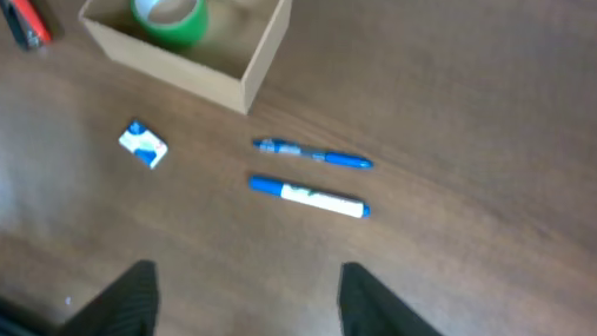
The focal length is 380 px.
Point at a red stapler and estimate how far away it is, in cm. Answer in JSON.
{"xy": [32, 34], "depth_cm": 49.3}
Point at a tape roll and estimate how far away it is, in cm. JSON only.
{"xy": [167, 1], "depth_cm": 51.0}
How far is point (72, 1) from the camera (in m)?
0.521
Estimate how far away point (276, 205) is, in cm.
44.6
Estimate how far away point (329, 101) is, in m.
0.477
